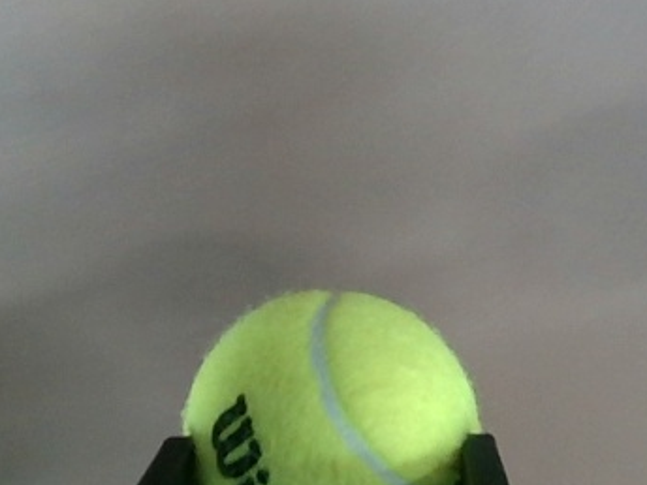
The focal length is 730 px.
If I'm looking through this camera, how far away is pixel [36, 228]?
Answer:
283 millimetres
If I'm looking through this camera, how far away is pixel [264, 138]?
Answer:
262 millimetres
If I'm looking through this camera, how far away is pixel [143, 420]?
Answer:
313 millimetres
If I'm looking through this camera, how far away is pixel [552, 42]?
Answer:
240 millimetres
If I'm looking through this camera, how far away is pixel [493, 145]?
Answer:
256 millimetres
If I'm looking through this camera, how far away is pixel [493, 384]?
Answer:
294 millimetres
